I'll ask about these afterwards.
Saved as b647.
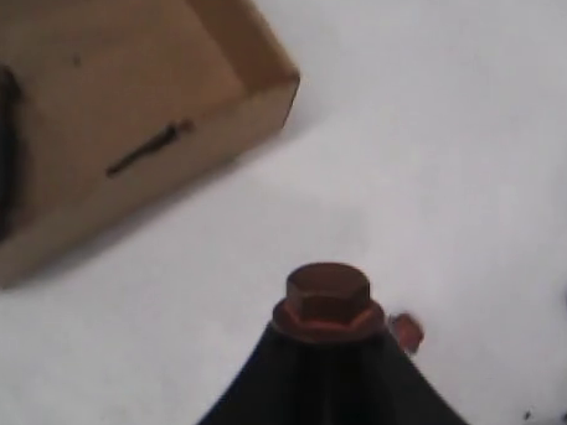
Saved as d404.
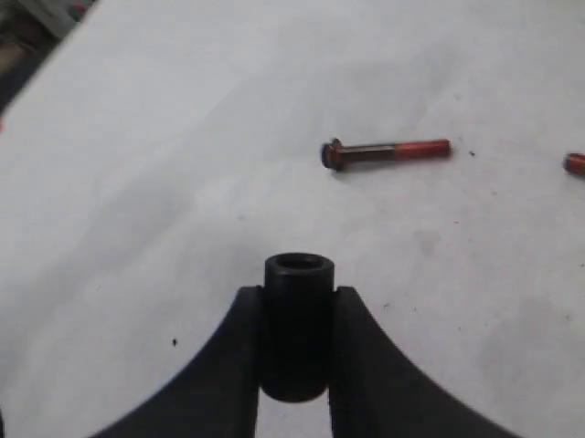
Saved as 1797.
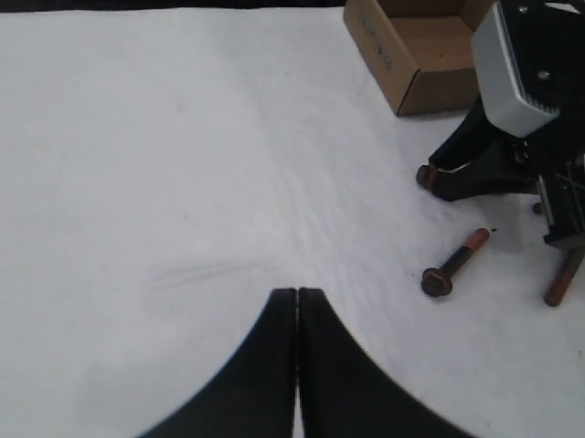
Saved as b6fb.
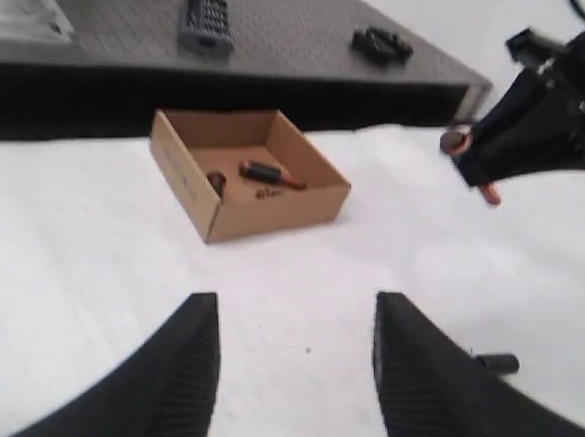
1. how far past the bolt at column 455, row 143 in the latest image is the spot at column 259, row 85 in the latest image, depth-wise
about 0.337 m
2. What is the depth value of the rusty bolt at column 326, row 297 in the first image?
about 0.103 m
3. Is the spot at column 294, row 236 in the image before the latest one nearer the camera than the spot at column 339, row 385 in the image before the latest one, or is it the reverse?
the spot at column 339, row 385 in the image before the latest one
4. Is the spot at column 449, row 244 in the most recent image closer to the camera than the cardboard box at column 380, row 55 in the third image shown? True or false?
false
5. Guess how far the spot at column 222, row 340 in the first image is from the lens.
about 0.281 m
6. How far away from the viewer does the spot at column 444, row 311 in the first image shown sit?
about 0.303 m
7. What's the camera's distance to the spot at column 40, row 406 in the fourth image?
about 0.293 m
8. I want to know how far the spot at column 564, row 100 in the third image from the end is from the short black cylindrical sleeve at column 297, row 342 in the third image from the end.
about 0.200 m
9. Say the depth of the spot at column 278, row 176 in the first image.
about 0.310 m
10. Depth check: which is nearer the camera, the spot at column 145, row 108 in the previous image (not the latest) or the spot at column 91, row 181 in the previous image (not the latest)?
the spot at column 91, row 181 in the previous image (not the latest)
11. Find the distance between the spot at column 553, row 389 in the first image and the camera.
about 0.299 m
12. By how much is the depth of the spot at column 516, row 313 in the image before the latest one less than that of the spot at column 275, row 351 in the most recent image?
0.075 m
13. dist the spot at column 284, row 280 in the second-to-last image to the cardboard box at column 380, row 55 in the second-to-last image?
about 0.238 m
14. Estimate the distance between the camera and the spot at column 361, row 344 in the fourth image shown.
about 0.404 m
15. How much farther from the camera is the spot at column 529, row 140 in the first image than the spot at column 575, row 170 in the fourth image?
0.050 m
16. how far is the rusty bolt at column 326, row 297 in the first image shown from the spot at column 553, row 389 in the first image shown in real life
about 0.244 m
